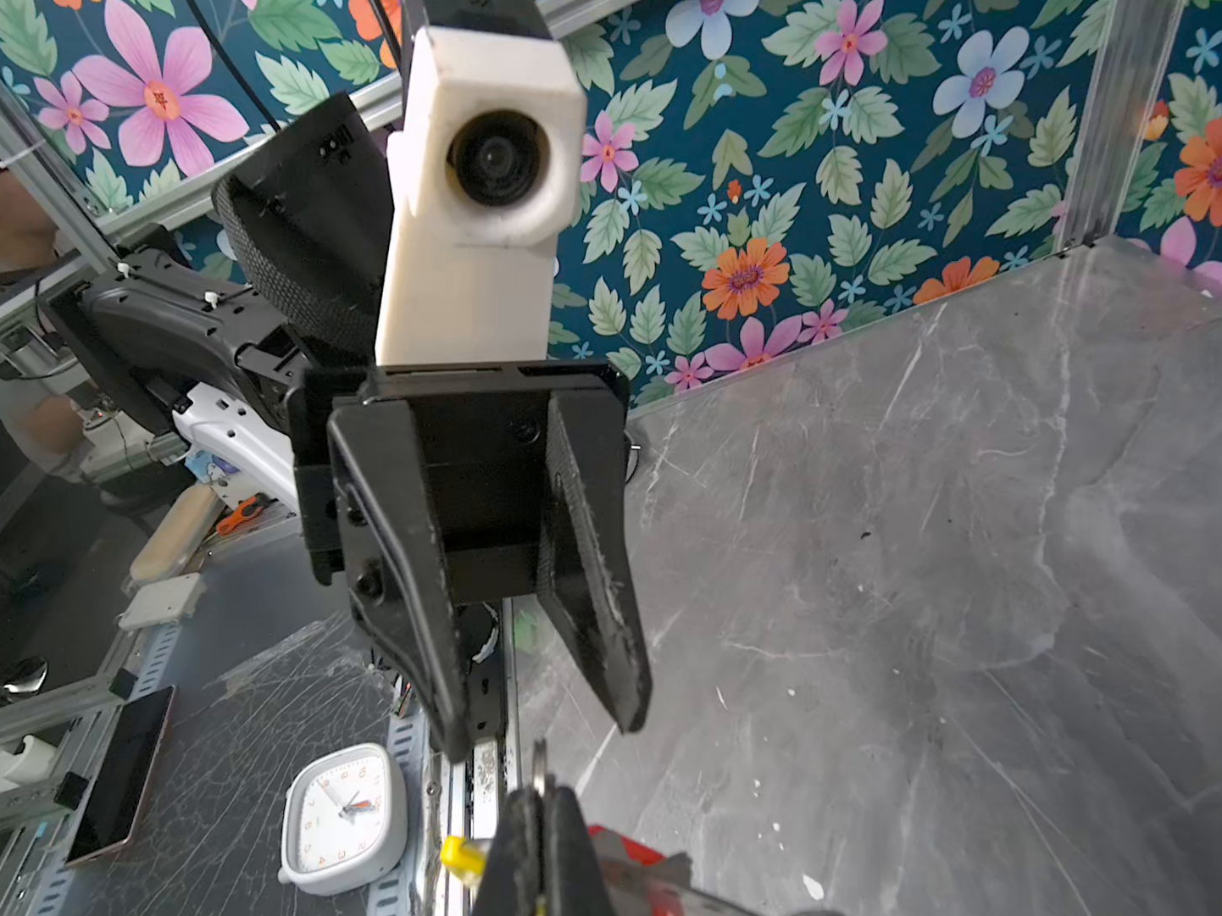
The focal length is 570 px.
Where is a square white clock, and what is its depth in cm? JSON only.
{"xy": [343, 838], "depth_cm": 44.2}
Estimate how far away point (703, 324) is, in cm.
72.9
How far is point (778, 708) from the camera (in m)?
0.428
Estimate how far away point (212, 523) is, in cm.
87.6
